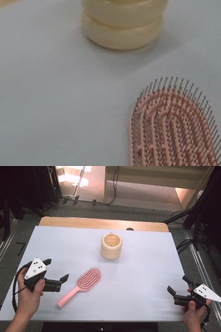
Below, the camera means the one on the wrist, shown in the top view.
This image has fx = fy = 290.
point (145, 116) distance from lens: 271 millimeters.
point (97, 157) distance from lens: 247 millimeters.
the hairbrush at pixel (179, 153) distance from lens: 243 millimeters.
